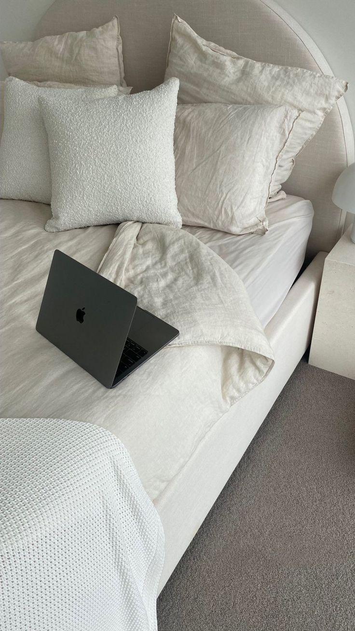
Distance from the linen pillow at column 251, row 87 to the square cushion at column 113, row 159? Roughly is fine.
2 feet.
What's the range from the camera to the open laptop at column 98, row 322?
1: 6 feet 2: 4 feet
1: 6 feet
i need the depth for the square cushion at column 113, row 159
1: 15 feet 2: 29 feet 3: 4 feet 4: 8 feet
4: 8 feet
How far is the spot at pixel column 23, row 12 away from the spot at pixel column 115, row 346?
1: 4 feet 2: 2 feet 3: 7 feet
3: 7 feet
